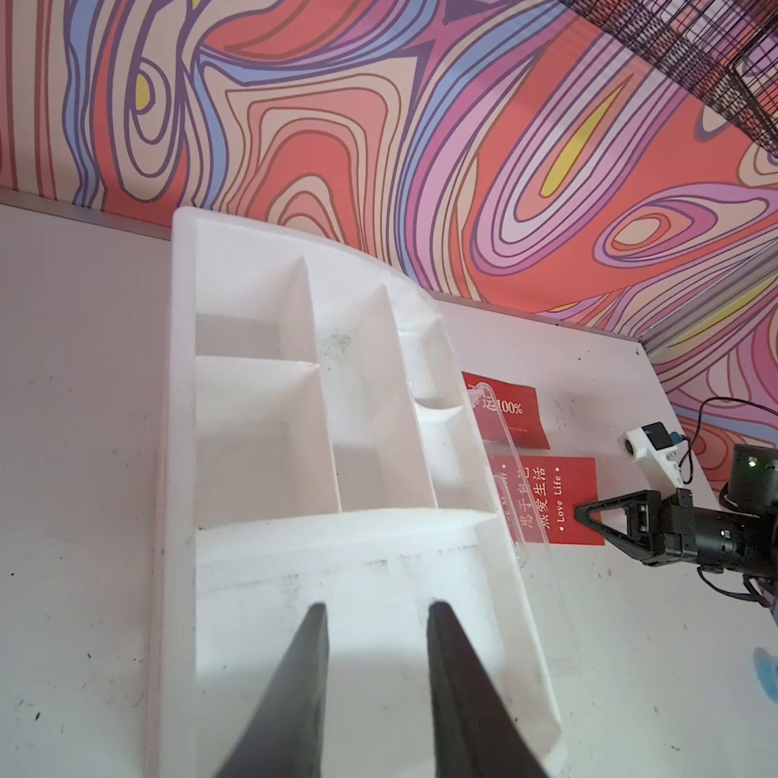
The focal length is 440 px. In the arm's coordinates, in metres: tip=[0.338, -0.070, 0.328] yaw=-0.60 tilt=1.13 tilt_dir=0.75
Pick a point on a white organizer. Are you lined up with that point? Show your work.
White organizer: pixel (330, 493)
Where the gripper would land if lowered straight down: (262, 665)
Gap right in the image ~ 0.009 m
Gap up in the image ~ 0.053 m
Image right, in the arm's axes = (cos(yaw), sin(yaw)) = (cos(-0.60), sin(-0.60)) = (0.825, -0.565)
Image up, in the arm's axes = (-sin(yaw), cos(yaw)) = (0.565, 0.825)
Move = gap right * image right + gap up * image up = 0.009 * (0.825, -0.565) + 0.053 * (0.565, 0.825) = (0.037, 0.039) m
New position = tip + move = (0.338, -0.070) + (0.037, 0.039) = (0.375, -0.031) m
Distance to move = sqrt(0.037**2 + 0.039**2) = 0.054 m
Lined up (within 0.02 m)? 0.054 >= 0.02, so no
